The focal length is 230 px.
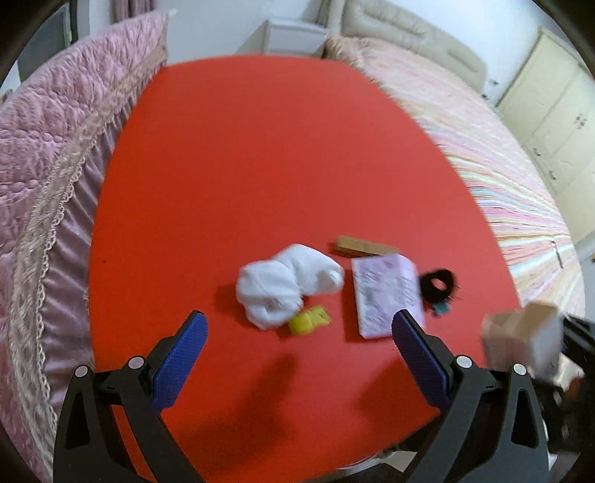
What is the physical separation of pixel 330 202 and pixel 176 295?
164mm

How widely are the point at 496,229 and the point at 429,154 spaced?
26.0 centimetres

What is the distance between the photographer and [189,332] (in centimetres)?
9.0

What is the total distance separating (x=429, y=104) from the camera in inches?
24.98

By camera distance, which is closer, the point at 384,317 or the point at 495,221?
the point at 384,317

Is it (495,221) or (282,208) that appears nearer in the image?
(282,208)

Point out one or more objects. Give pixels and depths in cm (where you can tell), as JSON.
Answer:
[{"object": "pink quilted cover", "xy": [48, 149]}, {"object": "yellow tape roll", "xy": [309, 320], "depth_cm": 15.1}, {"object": "purple packet", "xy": [385, 297], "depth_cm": 16.6}, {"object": "brown strip", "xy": [363, 247], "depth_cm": 19.3}, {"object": "black hair tie", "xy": [437, 284]}, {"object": "teal binder clip", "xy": [443, 307], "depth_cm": 18.7}]

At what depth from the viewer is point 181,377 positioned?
7.6 cm

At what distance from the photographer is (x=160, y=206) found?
18.6 cm

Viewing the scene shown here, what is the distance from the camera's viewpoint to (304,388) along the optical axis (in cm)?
14.5

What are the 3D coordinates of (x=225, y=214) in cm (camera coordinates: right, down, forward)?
(-6.6, -3.3, 19.5)

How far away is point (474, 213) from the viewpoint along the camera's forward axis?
0.282 meters

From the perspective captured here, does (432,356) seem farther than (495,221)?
No

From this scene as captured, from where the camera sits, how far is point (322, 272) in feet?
0.503

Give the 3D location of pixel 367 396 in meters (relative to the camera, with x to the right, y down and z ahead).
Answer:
(0.053, 0.114, 0.149)

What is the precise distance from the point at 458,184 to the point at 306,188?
0.273m

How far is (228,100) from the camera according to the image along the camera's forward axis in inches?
11.04

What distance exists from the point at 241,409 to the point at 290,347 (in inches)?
2.37
